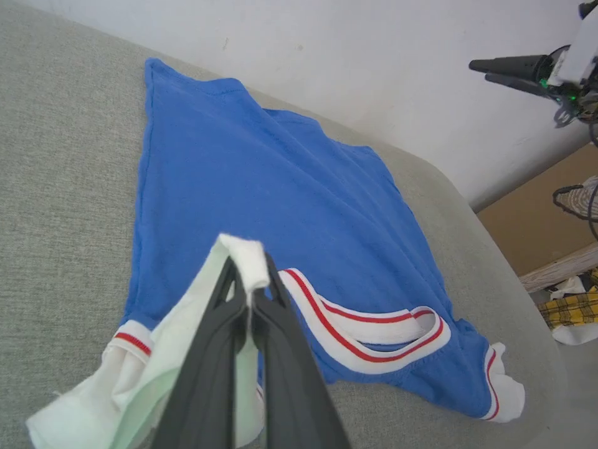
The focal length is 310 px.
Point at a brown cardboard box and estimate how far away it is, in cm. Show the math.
Position in the image: (539, 232)
Edges: (535, 177), (579, 249)
Span in the image = √((579 - 535)² + (249 - 177)²) = 84 px
Real span ≈ 23.2 cm
Distance = focal length × real span / span in the image = 310 × 23.2 / 84 = 85.6 cm
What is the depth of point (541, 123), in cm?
75.8
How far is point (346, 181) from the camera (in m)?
0.36
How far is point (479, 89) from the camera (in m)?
0.66
